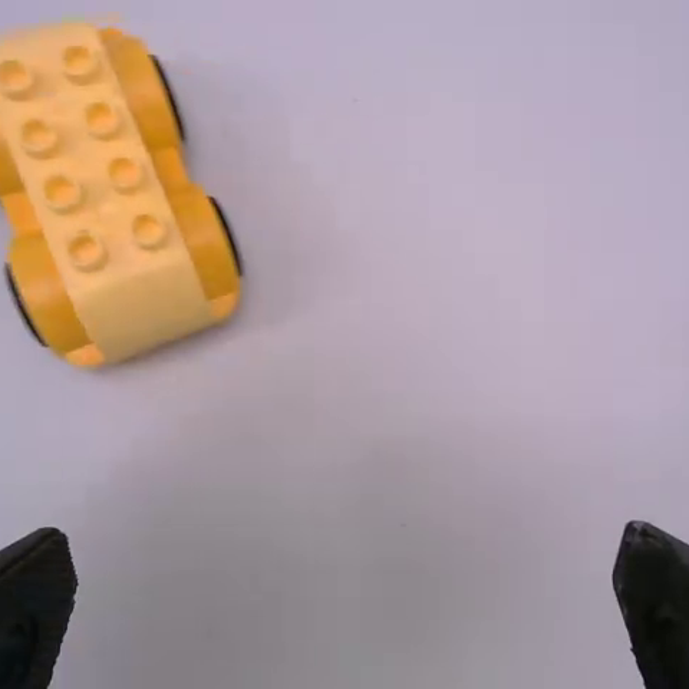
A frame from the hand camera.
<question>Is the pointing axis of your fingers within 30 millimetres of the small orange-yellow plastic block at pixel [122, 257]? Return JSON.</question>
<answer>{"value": false}</answer>
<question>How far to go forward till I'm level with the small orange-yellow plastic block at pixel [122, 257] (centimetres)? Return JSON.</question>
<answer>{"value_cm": 6.6}</answer>
